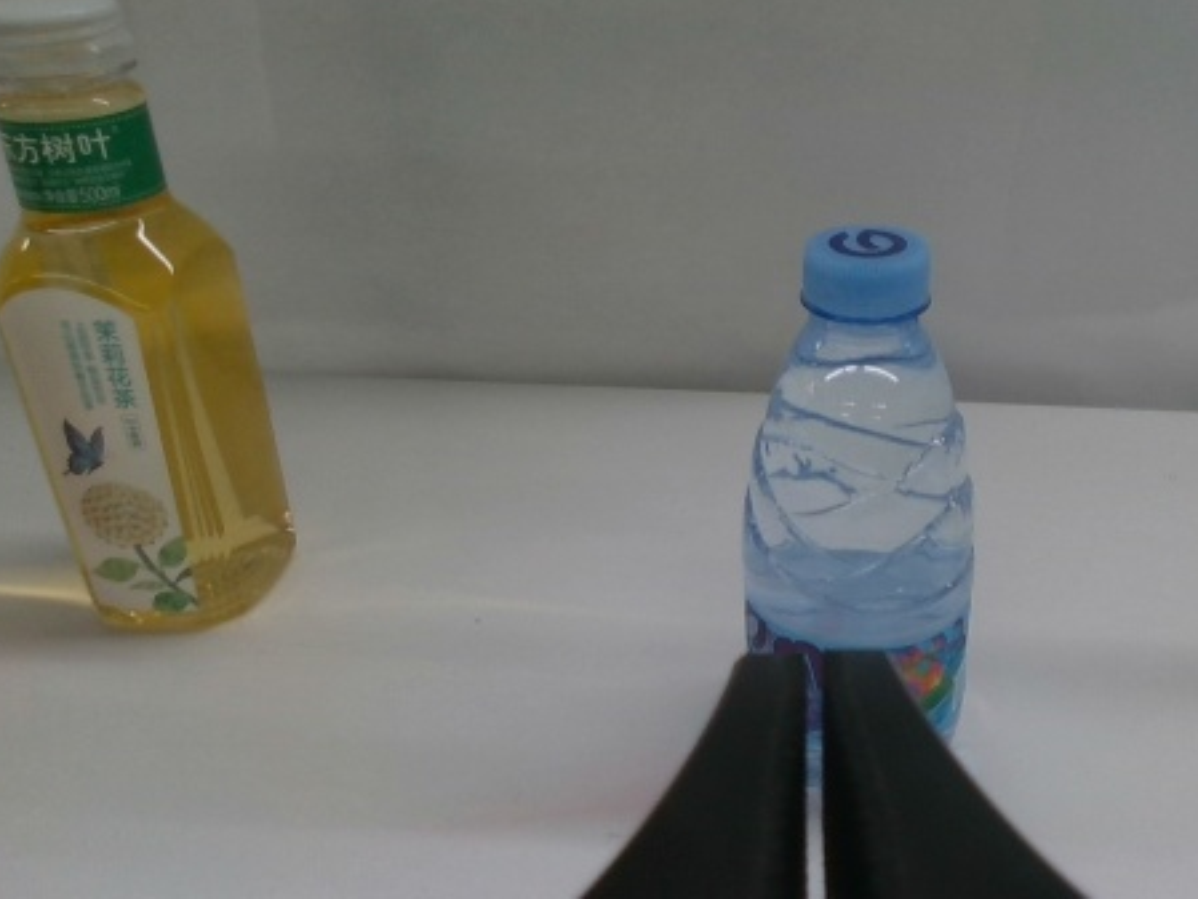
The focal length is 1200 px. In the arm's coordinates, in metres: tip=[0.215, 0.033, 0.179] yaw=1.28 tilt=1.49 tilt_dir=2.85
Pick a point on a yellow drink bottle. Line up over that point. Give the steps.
Yellow drink bottle: pixel (137, 340)
Going straight down, the gripper lands: below the picture
Offset right in the picture: about -0.197 m
Offset up in the picture: about 0.247 m
Picture right, in the arm's axes = (cos(yaw), sin(yaw)) = (cos(1.28), sin(1.28)) = (0.287, 0.958)
Picture up, in the arm's axes = (-sin(yaw), cos(yaw)) = (-0.958, 0.287)
Move = offset right * picture right + offset up * picture up = -0.197 * (0.287, 0.958) + 0.247 * (-0.958, 0.287) = (-0.293, -0.118) m
New position = tip + move = (0.215, 0.033) + (-0.293, -0.118) = (-0.078, -0.085) m
Length of the move = sqrt((-0.293)^2 + (-0.118)^2) = 0.316 m
Lined up already (within 0.02 m)? 0.316 >= 0.02, so no
